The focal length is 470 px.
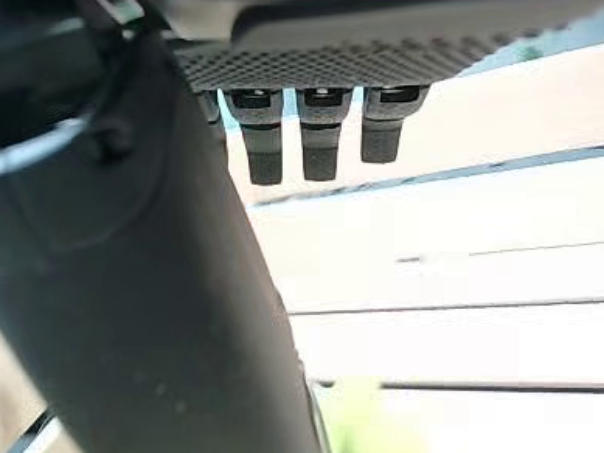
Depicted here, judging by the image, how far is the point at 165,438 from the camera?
73 millimetres

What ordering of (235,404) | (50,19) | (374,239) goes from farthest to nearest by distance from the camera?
(374,239)
(235,404)
(50,19)

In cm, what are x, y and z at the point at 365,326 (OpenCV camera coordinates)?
(4.0, 6.4, 30.5)

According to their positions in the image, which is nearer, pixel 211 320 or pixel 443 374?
pixel 211 320

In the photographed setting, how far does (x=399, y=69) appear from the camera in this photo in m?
0.078

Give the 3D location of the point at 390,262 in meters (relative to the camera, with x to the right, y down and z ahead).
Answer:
(0.060, 0.024, 0.325)

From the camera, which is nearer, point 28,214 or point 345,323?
point 28,214

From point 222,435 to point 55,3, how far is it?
0.221 feet

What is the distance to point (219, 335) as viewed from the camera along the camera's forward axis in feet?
0.228

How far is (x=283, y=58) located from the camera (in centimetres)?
7.2

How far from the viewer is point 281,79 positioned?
0.081 metres

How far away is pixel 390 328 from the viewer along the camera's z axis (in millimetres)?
299

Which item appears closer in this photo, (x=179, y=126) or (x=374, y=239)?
(x=179, y=126)

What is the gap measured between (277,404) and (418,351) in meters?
0.206

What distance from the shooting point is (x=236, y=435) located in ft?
0.260

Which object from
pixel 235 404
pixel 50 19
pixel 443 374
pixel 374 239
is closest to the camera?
pixel 50 19

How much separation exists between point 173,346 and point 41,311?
0.059 feet

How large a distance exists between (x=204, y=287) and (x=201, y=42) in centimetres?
3.4

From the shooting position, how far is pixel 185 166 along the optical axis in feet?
0.195

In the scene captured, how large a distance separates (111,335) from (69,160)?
2.5 centimetres

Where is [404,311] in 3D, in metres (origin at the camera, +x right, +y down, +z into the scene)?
(0.066, 0.055, 0.310)

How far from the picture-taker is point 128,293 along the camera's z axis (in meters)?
0.059
